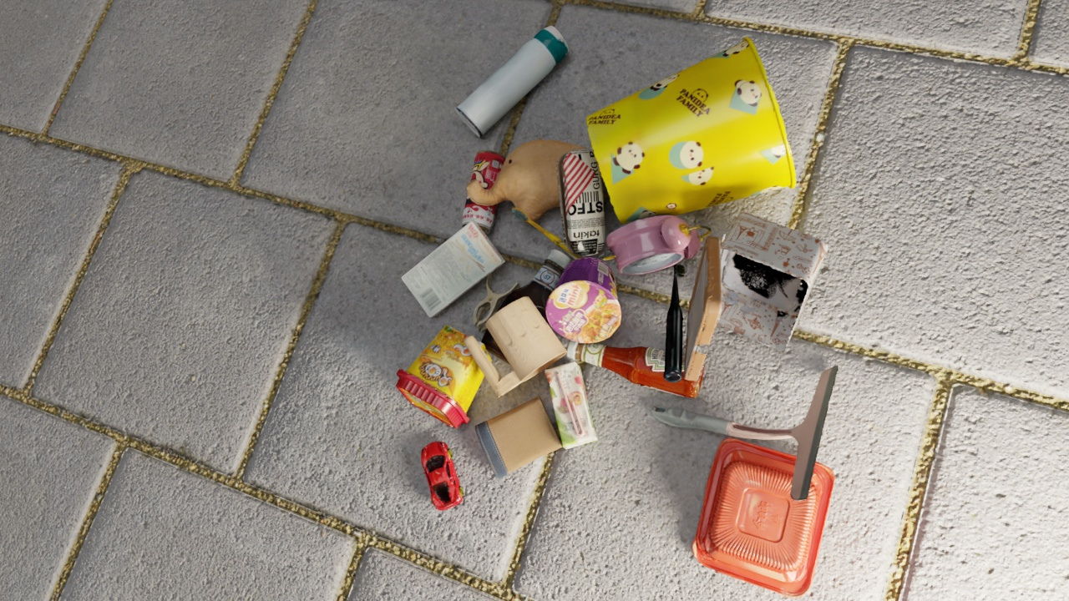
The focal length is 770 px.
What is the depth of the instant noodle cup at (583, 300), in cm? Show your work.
Edge pixels: (586, 257), (586, 344)
Actual size across the line of sight: about 13.2 cm
Size in the image = 344 - 257 = 87 px
Distance from the camera = focal length * actual size / size in the image = 770 * 13.2 / 87 = 116.8 cm
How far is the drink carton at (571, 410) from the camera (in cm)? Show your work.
Edge pixels: (561, 364), (580, 445)
Actual size across the line of sight: about 12.7 cm
Size in the image = sqrt((580 - 561)^2 + (445 - 364)^2) = 83 px
Distance from the camera = focal length * actual size / size in the image = 770 * 12.7 / 83 = 117.8 cm
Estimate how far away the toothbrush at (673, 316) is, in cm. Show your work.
Edge pixels: (676, 264), (672, 382)
Actual size across the line of sight: about 17.6 cm
Size in the image = sqrt((676 - 672)^2 + (382 - 264)^2) = 118 px
Distance from the camera = focal length * actual size / size in the image = 770 * 17.6 / 118 = 114.8 cm
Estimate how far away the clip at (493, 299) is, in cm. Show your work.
Edge pixels: (516, 282), (478, 330)
Actual size across the line of sight: about 10.0 cm
Size in the image = sqrt((516 - 478)^2 + (330 - 282)^2) = 61 px
Distance from the camera = focal length * actual size / size in the image = 770 * 10.0 / 61 = 126.2 cm
